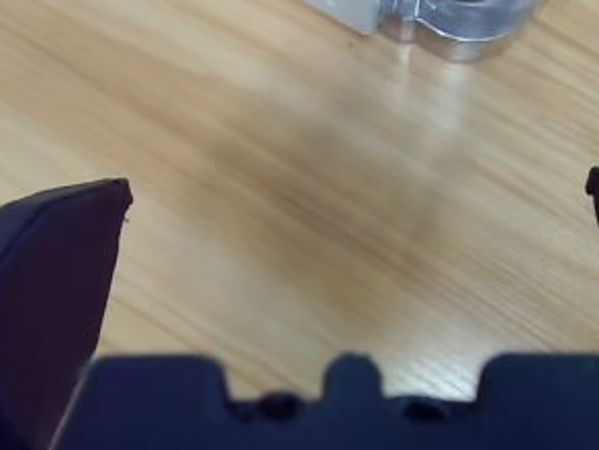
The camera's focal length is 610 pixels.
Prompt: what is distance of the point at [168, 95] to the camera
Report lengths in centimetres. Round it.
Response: 32 cm

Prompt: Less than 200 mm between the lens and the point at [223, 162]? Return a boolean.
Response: False

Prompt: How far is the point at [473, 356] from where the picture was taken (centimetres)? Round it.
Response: 29 cm

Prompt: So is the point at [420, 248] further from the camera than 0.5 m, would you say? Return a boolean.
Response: False

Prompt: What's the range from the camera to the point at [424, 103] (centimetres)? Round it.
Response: 30 cm

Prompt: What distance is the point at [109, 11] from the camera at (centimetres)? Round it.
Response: 33 cm

